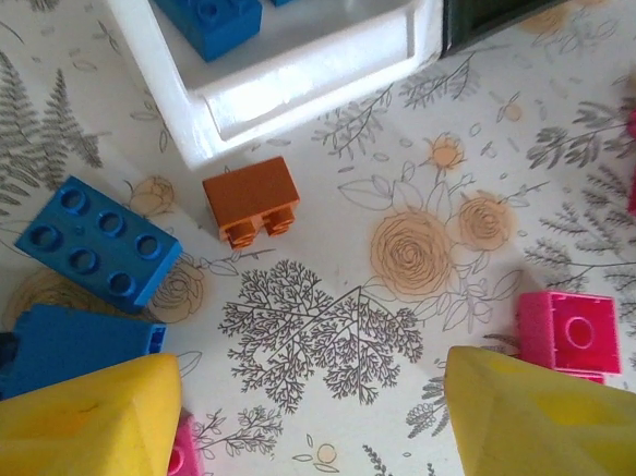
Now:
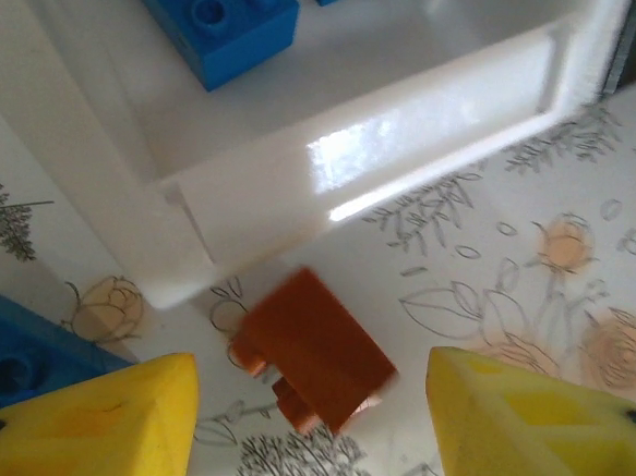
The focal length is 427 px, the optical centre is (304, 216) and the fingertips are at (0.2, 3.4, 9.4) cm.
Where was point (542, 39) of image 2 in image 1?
[400, 15]
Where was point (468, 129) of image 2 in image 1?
[365, 67]
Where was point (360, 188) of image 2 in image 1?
[302, 101]
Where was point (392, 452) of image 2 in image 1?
[338, 279]
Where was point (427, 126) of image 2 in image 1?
[339, 65]
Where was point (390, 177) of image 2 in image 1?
[320, 94]
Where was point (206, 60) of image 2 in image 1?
[206, 39]
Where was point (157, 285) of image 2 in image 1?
[191, 151]
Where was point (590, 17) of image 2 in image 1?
[422, 2]
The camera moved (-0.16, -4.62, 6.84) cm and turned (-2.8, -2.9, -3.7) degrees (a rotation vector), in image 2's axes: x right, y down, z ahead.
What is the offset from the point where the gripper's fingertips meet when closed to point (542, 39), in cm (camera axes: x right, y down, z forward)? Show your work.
Match in image 1: (400, 15)
Lens distortion: small
With the camera's turn undone = (400, 15) rotated by (2.8, 2.9, 3.7) degrees = (440, -6)
Disparity in x = 440 - 542 = -102 px
Pixels from centre = 440 - 304 = 136 px
Depth = (focal length × move right - pixels from centre × move ahead) / disparity = (427 × (-0.16) - 136 × 6.84) / (-102) = (-68.32 - 930.24) / (-102) = -998.56 / (-102) = 9.8 cm
Right of the camera = (x - centre x) × depth / focal length = (542 - 304) × 9.8 / 427 = 5.5 cm
Down from the camera = (y - centre y) × depth / focal length = (39 - 216) × 9.8 / 427 = -4.1 cm
From the fingertips = (right, down, depth) - fingertips = (5.5, -4.1, 9.8) - (0.2, 3.4, 9.4) = (5.3, -7.5, 0.4) cm
Between the fingers? no
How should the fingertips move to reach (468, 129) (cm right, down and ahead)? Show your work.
Match in image 1: (365, 67)
Lens distortion: small
With the camera's turn undone = (365, 67) rotated by (2.8, 2.9, 3.7) degrees = (399, 47)
Disparity in y = 47 - 129 = -82 px
Pixels from centre = 47 - 216 = -169 px
Depth = (focal length × move down - pixels from centre × move ahead) / disparity = (427 × (-4.62) - (-169) × 6.84) / (-82) = (-1972.74 - (-1155.96)) / (-82) = -816.78 / (-82) = 10.0 cm
Right of the camera = (x - centre x) × depth / focal length = (468 - 304) × 10.0 / 427 = 3.8 cm
Down from the camera = (y - centre y) × depth / focal length = (129 - 216) × 10.0 / 427 = -2.0 cm
From the fingertips = (right, down, depth) - fingertips = (3.8, -2.0, 10.0) - (0.2, 3.4, 9.4) = (3.6, -5.4, 0.6) cm
Between the fingers? no
